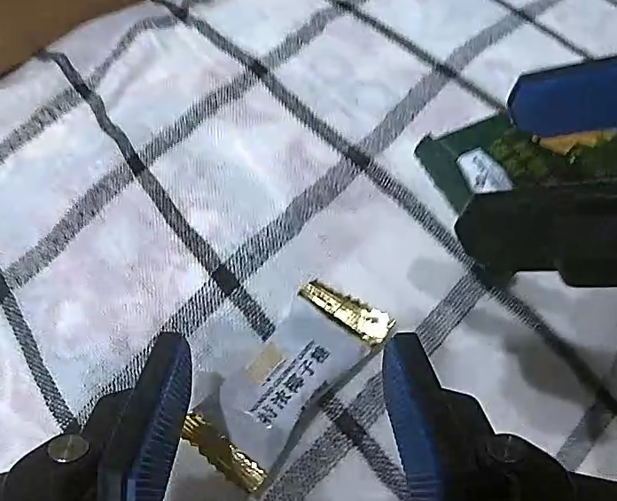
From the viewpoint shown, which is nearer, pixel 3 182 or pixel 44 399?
pixel 44 399

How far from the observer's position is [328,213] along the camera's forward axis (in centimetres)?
16.6

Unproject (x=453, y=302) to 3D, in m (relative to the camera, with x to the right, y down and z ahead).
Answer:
(0.041, 0.015, 0.151)

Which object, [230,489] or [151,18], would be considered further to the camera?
[151,18]

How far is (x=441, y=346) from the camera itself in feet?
0.475

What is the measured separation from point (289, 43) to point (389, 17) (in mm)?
46

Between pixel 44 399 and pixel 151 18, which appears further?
pixel 151 18

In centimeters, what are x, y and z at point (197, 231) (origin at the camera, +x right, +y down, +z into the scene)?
(-3.3, -0.5, 16.2)

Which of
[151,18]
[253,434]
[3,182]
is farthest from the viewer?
[151,18]

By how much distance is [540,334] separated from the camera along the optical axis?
0.146 m

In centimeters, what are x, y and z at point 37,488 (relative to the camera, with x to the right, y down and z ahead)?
(-3.8, 3.5, 6.6)

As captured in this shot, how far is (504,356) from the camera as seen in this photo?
0.143 metres

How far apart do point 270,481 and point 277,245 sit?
0.222 ft

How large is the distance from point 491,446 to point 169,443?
57 mm

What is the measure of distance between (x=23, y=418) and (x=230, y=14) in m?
0.174

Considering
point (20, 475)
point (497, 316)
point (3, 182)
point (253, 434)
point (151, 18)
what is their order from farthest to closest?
1. point (151, 18)
2. point (3, 182)
3. point (497, 316)
4. point (253, 434)
5. point (20, 475)

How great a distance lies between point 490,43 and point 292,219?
0.390 ft

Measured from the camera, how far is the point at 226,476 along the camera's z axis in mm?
125

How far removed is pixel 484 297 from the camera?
15.2cm

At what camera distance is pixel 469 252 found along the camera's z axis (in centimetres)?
11.2

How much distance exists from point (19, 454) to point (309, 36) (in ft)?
0.593

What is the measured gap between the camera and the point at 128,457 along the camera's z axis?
7.6 centimetres

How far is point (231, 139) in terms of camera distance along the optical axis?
18.0cm
